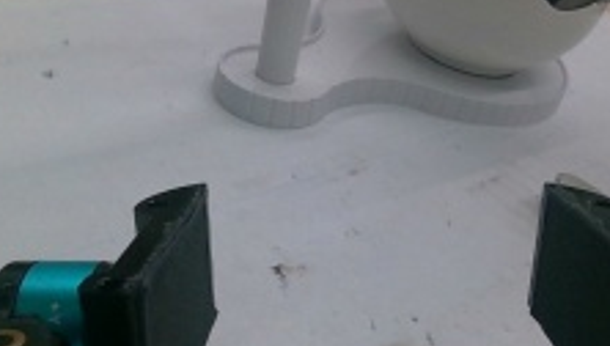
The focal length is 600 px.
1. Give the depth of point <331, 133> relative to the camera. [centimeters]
29.8 cm
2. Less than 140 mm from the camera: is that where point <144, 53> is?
No
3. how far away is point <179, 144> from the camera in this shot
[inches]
10.5 in
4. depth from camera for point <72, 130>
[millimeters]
258 mm
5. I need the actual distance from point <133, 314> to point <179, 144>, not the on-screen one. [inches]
7.8 in
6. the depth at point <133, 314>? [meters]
0.072 m
